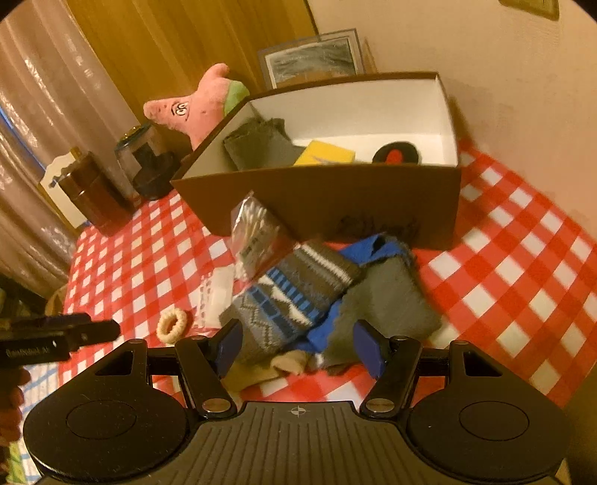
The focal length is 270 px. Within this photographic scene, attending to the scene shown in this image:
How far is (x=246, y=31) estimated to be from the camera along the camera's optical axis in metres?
0.486

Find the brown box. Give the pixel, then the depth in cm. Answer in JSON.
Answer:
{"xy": [336, 202], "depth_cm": 27.2}

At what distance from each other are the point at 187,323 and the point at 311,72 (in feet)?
1.696

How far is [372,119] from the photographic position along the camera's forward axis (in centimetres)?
41.4

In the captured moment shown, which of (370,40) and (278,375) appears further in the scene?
(370,40)

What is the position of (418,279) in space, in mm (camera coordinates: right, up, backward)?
(124, -22, -269)

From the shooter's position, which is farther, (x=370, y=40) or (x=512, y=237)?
(x=370, y=40)

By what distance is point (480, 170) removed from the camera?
32.4cm

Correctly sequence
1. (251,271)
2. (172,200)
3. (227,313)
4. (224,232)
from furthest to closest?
(172,200) → (224,232) → (251,271) → (227,313)

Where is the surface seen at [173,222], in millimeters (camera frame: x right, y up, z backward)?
(-235, 67, -487)

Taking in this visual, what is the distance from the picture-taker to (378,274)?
0.257 m

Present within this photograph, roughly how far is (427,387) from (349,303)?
0.333 feet

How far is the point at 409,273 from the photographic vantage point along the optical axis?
0.242 meters

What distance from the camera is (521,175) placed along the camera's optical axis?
294mm

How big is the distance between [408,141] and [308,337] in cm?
34.8

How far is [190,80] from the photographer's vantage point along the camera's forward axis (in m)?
0.521

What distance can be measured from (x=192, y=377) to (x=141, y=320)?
0.373 meters

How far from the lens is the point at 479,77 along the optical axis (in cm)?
26.8
